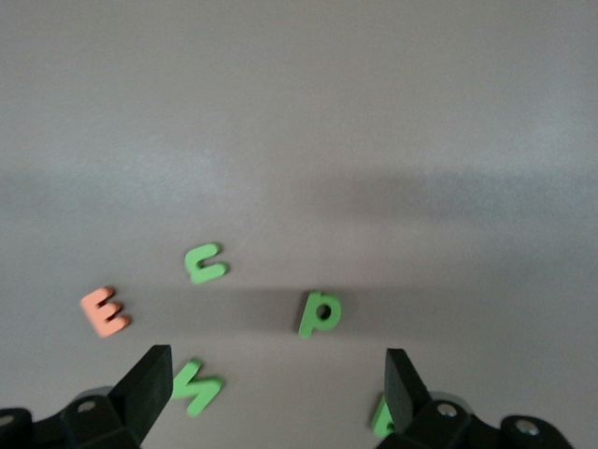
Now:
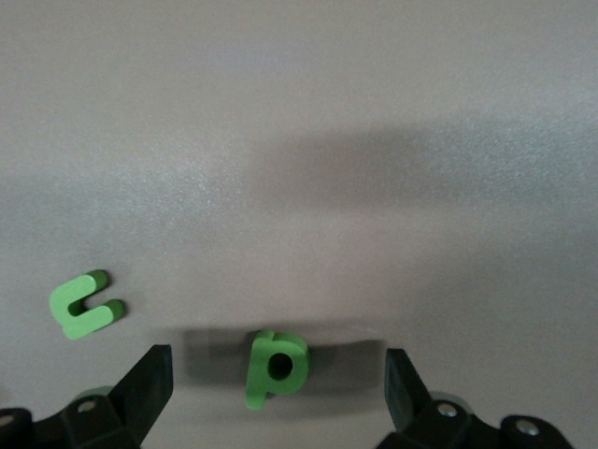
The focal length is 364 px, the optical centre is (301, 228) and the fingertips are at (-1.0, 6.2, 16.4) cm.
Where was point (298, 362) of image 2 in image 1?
[335, 311]
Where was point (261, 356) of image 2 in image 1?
[312, 305]
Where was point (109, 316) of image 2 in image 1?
[221, 271]
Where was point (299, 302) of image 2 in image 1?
[338, 275]
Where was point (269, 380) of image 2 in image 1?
[316, 320]
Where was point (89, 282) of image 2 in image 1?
[212, 249]
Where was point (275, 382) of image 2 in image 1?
[319, 321]
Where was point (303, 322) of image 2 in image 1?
[339, 287]
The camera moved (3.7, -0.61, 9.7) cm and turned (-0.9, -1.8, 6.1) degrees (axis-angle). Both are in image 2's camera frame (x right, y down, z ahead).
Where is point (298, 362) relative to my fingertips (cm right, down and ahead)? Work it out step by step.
Match in image 1: (335, 311)
Lens distortion: small
Corrected for the turn = (335, 311) rotated by (0.9, 1.8, -6.1) degrees = (355, 301)
Shift in y = 301 - 362 = -61 px
Pixels from centre = 301 - 228 = 73 px
Depth = (focal length * move down - pixels from centre * move ahead) / shift = (364 * (-0.61) - 73 * 9.7) / (-61) = (-222.04 - 708.1) / (-61) = -930.14 / (-61) = 15.2 cm
Right of the camera = (x - centre x) * depth / focal length = (298 - 301) * 15.2 / 364 = -0.1 cm
Down from the camera = (y - centre y) * depth / focal length = (362 - 228) * 15.2 / 364 = 5.6 cm
Offset = (right, down, depth) - fingertips = (-0.1, 5.6, 15.2) - (-1.0, 6.2, 16.4) = (0.9, -0.6, -1.2) cm
Between the fingers? yes
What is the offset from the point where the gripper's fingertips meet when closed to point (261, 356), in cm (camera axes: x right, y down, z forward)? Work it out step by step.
Match in image 1: (312, 305)
Lens distortion: small
Corrected for the turn = (312, 305) rotated by (0.9, 1.8, -6.1) degrees = (331, 297)
Shift in x = 331 - 261 = 70 px
Pixels from centre = 331 - 301 = 30 px
Depth = (focal length * move right - pixels from centre * move ahead) / shift = (364 * 3.7 - 30 * 9.7) / 70 = (1346.8 - 291) / 70 = 1055.8 / 70 = 15.1 cm
Right of the camera = (x - centre x) * depth / focal length = (261 - 301) * 15.1 / 364 = -1.7 cm
Down from the camera = (y - centre y) * depth / focal length = (356 - 228) * 15.1 / 364 = 5.3 cm
Offset = (right, down, depth) - fingertips = (-1.7, 5.3, 15.1) - (-1.0, 6.2, 16.4) = (-0.7, -0.9, -1.3) cm
Between the fingers? maybe
